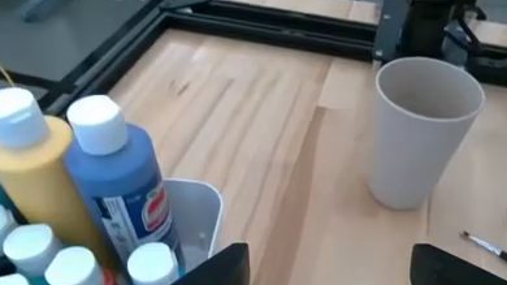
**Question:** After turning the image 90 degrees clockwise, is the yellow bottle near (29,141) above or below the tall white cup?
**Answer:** above

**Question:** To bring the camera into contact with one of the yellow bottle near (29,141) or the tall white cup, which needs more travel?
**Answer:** the tall white cup

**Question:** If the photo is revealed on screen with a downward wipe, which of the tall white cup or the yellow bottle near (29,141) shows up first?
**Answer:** the tall white cup

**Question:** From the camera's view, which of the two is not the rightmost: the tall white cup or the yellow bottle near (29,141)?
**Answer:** the yellow bottle

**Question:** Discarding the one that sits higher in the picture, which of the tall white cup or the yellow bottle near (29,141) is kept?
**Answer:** the yellow bottle

